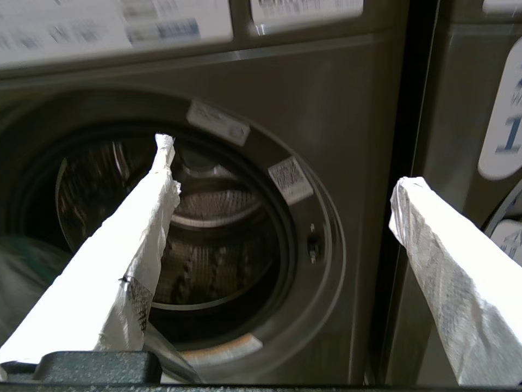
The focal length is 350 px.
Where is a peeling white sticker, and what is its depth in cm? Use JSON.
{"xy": [206, 117], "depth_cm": 38.1}
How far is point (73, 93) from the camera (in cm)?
36.3
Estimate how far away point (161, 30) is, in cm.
31.4
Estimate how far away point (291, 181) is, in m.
0.44
